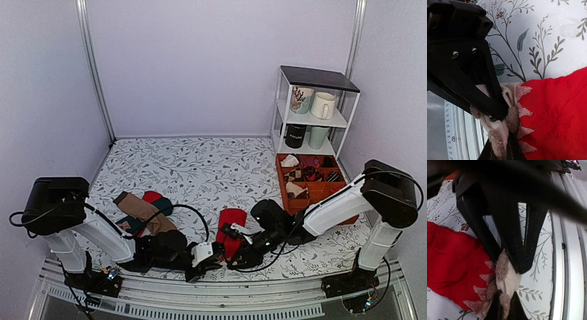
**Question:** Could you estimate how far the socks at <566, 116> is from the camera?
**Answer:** 6.4cm

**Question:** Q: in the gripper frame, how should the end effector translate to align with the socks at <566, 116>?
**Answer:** right 4.3cm; up 3.7cm

